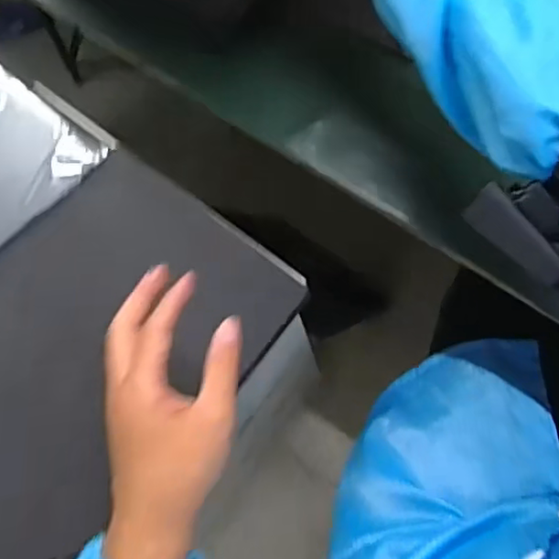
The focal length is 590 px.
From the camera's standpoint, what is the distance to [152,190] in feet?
2.034

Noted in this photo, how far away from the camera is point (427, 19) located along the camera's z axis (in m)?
0.319

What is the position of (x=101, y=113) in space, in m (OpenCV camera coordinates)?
(-0.403, -0.394, 1.402)

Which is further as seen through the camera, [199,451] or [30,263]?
[30,263]

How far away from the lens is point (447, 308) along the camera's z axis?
2.269 feet

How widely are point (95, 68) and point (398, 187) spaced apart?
1063 mm

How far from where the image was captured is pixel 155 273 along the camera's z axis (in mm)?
458

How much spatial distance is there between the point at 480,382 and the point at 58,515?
1.260ft

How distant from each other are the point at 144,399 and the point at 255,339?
18.2 cm

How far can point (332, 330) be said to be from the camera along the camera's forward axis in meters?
1.254

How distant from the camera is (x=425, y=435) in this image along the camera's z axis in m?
0.600

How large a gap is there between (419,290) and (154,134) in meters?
0.658

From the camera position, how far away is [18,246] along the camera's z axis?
2.037 feet

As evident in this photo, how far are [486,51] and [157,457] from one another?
1.020 ft

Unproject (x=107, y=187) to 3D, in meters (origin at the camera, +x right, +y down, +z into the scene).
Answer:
(-0.166, -0.099, 0.621)

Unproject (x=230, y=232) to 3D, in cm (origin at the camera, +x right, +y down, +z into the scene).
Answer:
(-4.5, -5.1, 61.0)

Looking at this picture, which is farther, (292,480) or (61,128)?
(292,480)

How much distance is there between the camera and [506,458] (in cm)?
57.3

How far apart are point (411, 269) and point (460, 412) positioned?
0.603m

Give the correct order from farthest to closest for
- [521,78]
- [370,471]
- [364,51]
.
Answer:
[370,471]
[364,51]
[521,78]

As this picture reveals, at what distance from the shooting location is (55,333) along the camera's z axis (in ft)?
2.008

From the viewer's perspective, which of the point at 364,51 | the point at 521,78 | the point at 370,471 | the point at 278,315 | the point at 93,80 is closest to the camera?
the point at 521,78

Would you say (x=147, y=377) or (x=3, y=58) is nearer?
(x=147, y=377)
